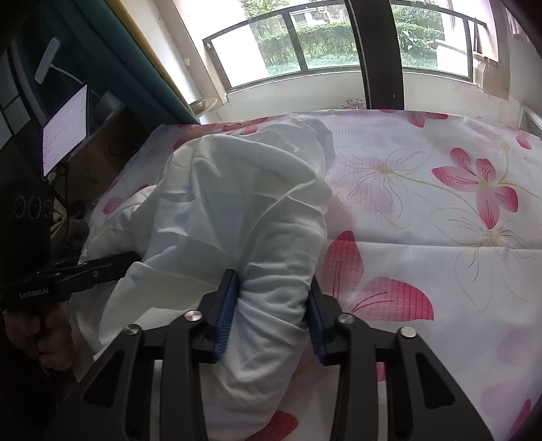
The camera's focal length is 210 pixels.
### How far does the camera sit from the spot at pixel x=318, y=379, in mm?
Roughly 87 mm.

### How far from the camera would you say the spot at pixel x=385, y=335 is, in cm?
Roughly 6.8 cm from the viewpoint.

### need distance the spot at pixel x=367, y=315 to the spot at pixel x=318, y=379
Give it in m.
I'd say 0.045 m.

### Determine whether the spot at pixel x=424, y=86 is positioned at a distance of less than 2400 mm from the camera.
yes

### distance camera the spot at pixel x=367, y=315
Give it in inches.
That's 4.0 in.

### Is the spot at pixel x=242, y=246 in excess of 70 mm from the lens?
yes

